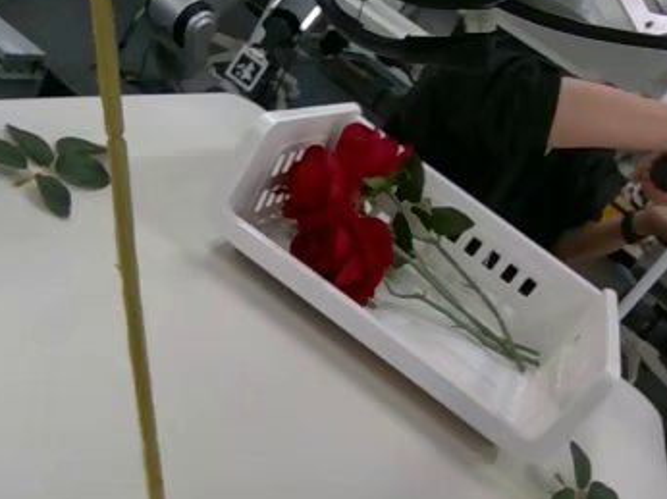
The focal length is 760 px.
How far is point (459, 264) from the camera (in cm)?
84.8
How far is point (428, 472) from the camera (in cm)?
56.4
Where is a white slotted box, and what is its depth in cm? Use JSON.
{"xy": [552, 309], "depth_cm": 82.0}
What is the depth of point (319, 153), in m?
0.71
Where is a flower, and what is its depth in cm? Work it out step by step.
Position in the image: (357, 259)
Edge pixels: (316, 223), (385, 272)
Apparent span = √((385 − 316)² + (272 − 223)²) = 85 px
Physical span ≈ 7.4 cm
Depth = focal length × physical span / apparent span = 760 × 7.4 / 85 = 66.2 cm
